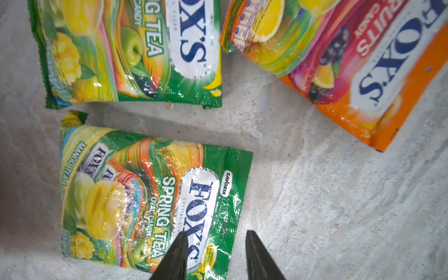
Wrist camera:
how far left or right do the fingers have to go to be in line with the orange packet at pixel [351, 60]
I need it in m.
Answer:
0.099 meters right
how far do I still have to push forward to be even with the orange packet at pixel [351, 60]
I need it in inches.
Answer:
2.6 inches
